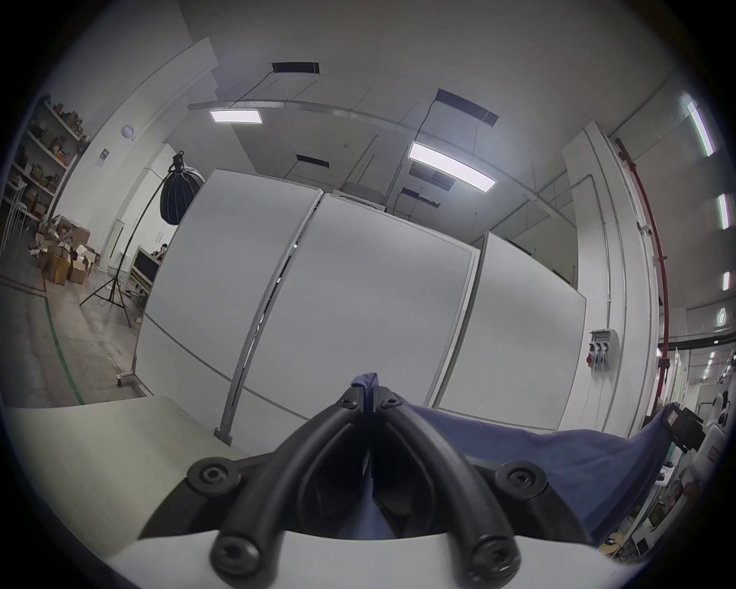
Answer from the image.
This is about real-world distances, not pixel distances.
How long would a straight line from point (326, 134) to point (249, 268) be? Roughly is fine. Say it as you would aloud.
Five hundred sixty-five centimetres.
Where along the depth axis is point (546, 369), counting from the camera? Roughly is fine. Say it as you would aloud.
One hundred ten centimetres.
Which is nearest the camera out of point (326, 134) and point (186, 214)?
Point (186, 214).
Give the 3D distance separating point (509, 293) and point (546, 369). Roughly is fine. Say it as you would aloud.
Sixty-two centimetres.
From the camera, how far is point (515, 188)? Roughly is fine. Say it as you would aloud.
Three hundred six centimetres.
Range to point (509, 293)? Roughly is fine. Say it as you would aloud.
One hundred seventeen centimetres.
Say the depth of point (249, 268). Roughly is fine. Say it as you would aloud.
One hundred eleven centimetres.
